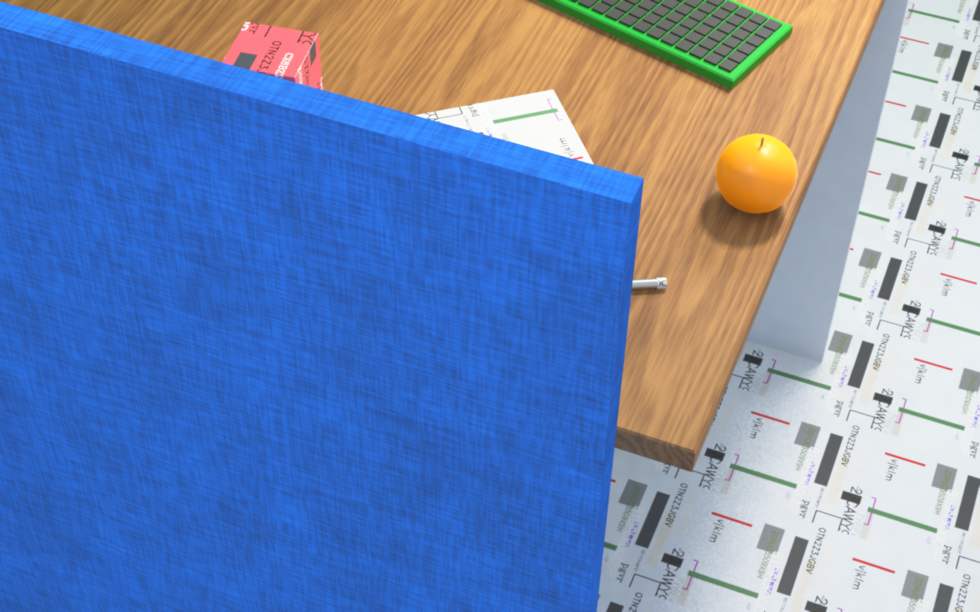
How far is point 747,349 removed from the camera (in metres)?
2.721

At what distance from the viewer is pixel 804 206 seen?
249.2cm

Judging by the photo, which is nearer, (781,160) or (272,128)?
(272,128)

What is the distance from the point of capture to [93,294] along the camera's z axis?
1022mm

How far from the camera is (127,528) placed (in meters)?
1.209

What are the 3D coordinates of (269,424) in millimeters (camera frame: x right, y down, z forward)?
(-140, 75, 1043)

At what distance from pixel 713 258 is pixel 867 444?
107.1 cm

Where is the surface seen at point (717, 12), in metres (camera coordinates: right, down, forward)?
(0.261, -0.336, 1.873)

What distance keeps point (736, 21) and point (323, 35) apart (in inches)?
18.49

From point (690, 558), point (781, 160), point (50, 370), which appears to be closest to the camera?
point (50, 370)

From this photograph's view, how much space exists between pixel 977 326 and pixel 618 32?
118.4 centimetres

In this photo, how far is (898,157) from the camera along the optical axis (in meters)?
3.068

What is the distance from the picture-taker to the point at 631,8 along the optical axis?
1880 millimetres

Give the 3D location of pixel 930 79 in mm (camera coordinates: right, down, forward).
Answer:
(871, -447, 3234)

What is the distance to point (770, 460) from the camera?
2.558 metres

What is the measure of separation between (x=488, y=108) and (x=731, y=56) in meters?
0.290

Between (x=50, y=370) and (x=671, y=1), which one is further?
(x=671, y=1)

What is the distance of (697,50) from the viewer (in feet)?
5.983

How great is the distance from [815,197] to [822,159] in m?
0.076

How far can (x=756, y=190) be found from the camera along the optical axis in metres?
1.613

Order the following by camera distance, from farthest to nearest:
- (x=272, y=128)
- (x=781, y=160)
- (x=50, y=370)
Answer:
(x=781, y=160) > (x=50, y=370) > (x=272, y=128)

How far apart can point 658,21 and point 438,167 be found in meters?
1.088
